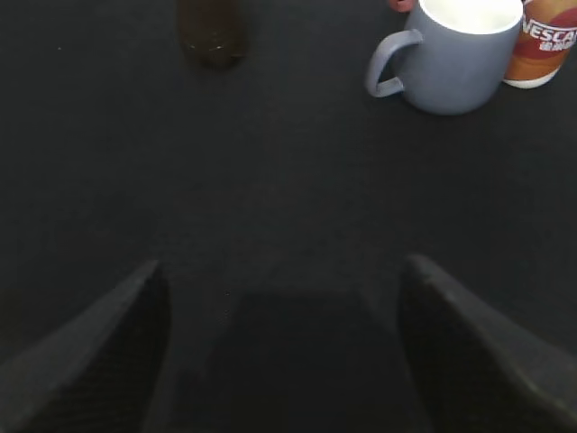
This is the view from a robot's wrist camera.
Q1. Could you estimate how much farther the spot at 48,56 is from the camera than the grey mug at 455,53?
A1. 90 millimeters.

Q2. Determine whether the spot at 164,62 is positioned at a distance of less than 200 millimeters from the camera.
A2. No.

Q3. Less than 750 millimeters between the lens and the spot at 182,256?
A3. Yes.

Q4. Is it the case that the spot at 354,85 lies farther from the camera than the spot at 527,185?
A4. Yes.

